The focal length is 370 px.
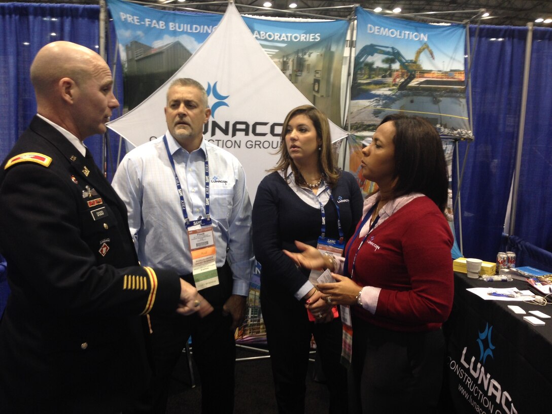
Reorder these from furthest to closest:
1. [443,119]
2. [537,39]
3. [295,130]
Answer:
[537,39], [443,119], [295,130]

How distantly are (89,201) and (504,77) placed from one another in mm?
3637

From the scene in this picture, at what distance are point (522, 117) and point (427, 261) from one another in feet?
9.44

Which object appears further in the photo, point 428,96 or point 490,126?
point 490,126

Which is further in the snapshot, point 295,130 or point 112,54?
point 112,54

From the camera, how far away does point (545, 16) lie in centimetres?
947

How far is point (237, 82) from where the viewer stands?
2.56 m

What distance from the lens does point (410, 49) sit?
277cm

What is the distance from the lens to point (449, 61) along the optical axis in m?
2.81

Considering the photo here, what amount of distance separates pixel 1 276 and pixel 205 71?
1.75 metres

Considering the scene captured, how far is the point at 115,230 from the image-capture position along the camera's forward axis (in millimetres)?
1191

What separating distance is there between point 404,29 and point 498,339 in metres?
2.17

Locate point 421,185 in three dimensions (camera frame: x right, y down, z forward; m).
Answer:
(0.50, -0.07, 1.28)

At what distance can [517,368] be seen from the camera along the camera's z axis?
1.61 metres

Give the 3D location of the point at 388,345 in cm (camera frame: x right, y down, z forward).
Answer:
(39, 48, 128)

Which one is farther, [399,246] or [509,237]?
[509,237]

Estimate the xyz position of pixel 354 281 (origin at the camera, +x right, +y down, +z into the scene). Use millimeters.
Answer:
(298, 281, 1409)

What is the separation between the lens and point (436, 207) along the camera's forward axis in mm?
1234

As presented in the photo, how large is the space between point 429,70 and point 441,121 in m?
0.39

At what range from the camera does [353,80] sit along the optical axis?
2721mm

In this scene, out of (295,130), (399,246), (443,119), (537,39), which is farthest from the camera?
(537,39)

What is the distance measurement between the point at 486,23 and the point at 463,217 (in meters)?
8.78

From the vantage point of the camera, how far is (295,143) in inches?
73.4
